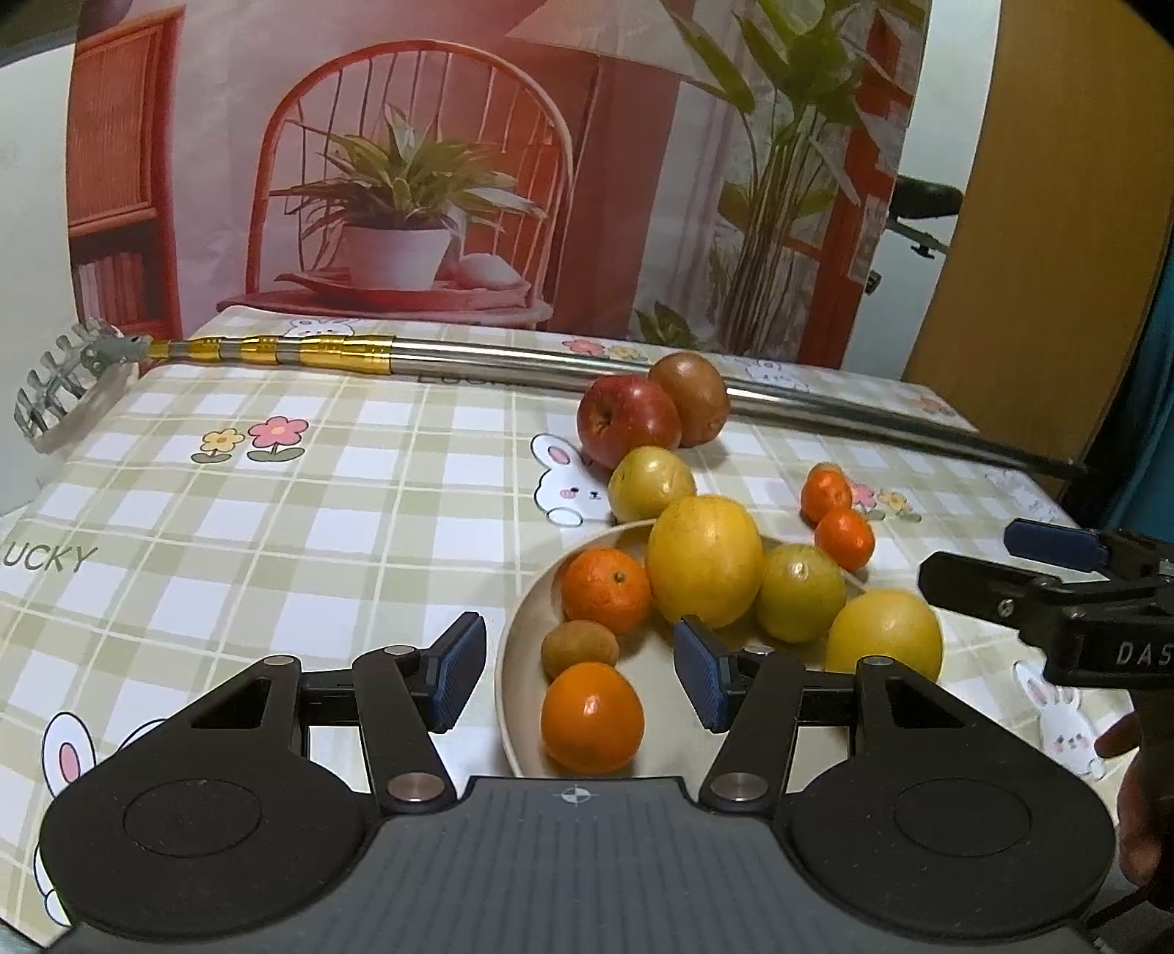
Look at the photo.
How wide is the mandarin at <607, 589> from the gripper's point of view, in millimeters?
40 millimeters
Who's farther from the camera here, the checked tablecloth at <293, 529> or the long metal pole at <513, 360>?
the long metal pole
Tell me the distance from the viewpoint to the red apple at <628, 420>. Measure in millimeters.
312 millimeters
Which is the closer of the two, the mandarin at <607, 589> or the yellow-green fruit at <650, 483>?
the mandarin
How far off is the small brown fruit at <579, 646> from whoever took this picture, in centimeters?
20 centimeters
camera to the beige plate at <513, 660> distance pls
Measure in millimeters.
194 millimeters
